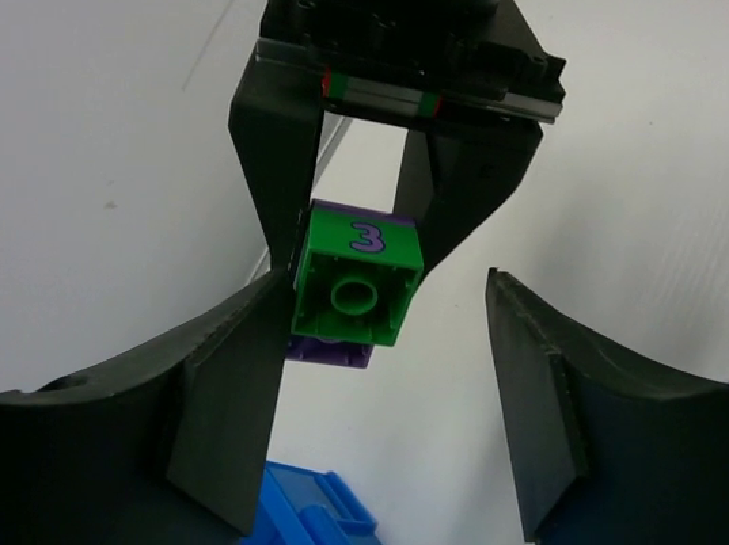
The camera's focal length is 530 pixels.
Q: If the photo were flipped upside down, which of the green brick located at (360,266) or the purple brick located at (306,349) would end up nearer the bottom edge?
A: The green brick
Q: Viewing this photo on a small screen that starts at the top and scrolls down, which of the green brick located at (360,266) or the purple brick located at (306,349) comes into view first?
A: The green brick
